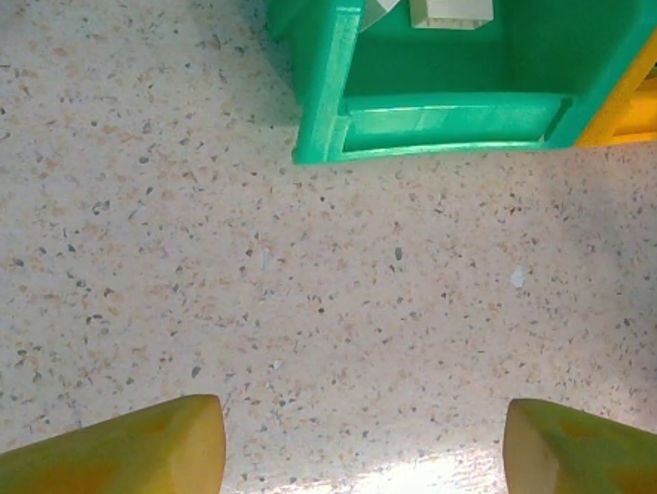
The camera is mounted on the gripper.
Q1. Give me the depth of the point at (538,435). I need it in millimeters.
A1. 77

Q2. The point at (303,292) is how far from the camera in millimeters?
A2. 237

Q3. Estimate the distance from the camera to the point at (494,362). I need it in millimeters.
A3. 269

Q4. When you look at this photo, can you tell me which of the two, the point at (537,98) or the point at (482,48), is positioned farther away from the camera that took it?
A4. point at (482,48)

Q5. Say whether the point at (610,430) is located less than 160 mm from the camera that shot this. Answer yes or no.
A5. Yes

